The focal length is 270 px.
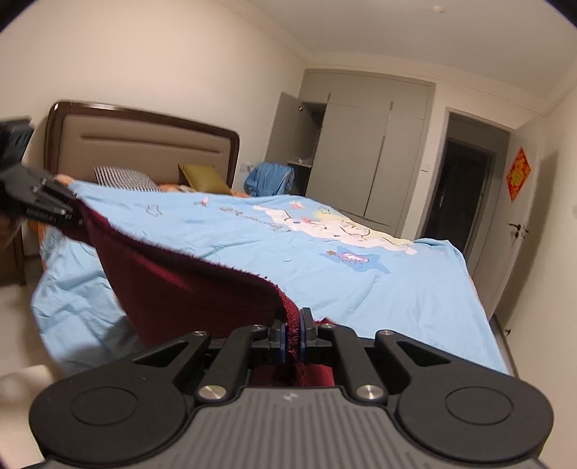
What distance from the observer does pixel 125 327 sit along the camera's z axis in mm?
384

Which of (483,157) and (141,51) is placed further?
(483,157)

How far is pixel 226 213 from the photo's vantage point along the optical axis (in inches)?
52.49

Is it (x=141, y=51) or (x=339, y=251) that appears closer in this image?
(x=339, y=251)

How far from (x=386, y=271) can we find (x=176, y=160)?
6.027 feet

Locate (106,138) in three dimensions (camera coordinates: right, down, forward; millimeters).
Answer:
(-1256, -682, 1451)

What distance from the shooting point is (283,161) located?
3.60 metres

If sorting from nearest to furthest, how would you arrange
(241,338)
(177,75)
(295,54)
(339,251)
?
(241,338), (339,251), (177,75), (295,54)

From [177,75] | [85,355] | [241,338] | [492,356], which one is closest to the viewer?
[241,338]

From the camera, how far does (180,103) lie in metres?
2.09

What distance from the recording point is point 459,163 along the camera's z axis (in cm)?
364.4

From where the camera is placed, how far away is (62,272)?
0.43 metres

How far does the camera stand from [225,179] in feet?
8.34

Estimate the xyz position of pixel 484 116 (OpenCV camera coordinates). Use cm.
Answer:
(219.7, -137.8, 220.5)

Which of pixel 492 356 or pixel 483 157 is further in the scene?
pixel 483 157

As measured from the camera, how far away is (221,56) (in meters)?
2.22

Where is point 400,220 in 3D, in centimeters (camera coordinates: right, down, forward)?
(127.9, -16.9, 288.6)

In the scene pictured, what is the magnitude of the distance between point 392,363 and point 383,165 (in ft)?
10.36

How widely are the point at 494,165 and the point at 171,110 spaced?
4392mm

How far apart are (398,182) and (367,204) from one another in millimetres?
459

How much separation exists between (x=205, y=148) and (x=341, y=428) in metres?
2.48

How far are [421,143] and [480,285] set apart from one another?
1.69m

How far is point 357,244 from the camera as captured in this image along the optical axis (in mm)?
1304
